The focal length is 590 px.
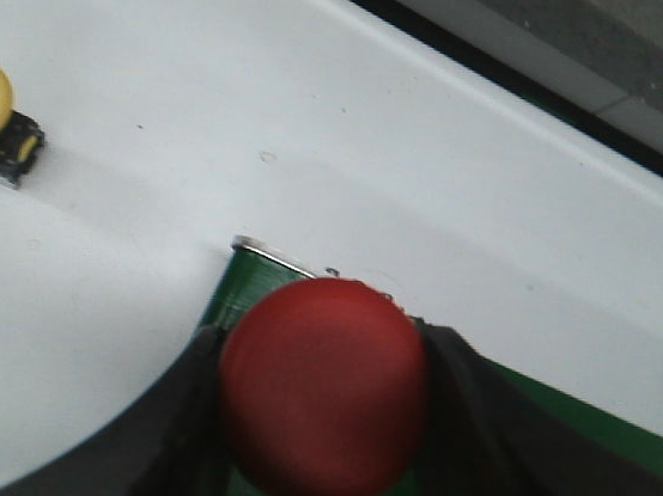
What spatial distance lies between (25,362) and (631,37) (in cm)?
33.9

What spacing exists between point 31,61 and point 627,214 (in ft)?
1.223

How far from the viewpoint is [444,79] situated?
0.373 metres

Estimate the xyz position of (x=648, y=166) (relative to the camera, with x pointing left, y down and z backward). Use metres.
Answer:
(-0.217, -0.056, -0.409)

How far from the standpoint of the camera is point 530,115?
0.388 m

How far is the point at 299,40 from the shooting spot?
1.140 feet

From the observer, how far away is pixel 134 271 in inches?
11.78

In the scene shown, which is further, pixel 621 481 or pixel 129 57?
pixel 129 57

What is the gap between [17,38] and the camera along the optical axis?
0.987 ft

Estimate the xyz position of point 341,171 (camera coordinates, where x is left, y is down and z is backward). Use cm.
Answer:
(-0.6, -4.5, -34.1)

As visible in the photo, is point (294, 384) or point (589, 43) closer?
point (294, 384)

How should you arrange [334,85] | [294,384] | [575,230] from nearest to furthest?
[294,384], [334,85], [575,230]

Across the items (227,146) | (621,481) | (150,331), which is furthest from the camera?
(227,146)

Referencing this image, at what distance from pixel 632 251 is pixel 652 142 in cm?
7.4

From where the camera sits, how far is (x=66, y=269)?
0.953ft

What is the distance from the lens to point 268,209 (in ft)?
1.066

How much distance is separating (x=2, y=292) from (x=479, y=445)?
265 mm

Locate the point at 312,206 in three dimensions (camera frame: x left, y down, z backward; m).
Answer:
(0.011, -0.024, -0.333)

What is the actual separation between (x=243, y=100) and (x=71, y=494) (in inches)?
11.41

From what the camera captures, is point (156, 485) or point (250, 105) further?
point (250, 105)

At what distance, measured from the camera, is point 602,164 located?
15.68 inches

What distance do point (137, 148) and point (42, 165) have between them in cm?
4.6

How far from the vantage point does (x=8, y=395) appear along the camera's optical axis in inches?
10.84
